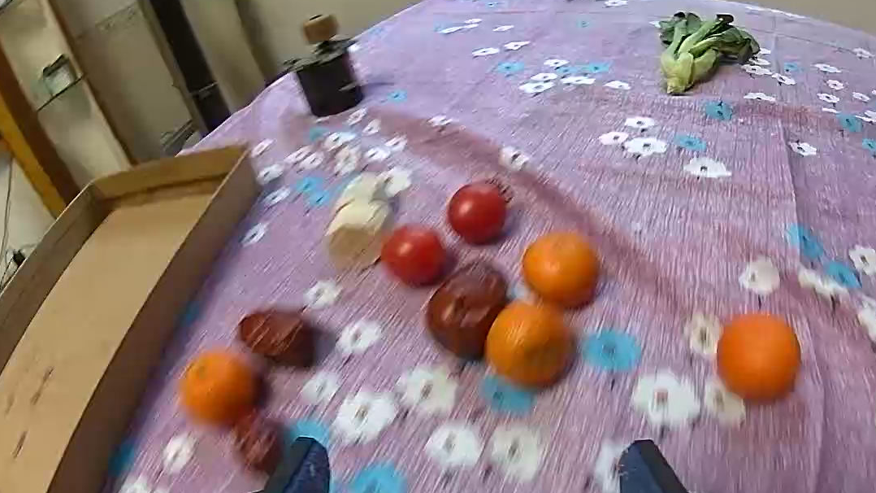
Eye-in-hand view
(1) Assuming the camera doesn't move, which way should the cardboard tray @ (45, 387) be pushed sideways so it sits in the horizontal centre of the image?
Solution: right
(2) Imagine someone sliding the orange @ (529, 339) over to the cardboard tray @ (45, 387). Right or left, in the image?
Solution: left
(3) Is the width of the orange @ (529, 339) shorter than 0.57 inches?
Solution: no
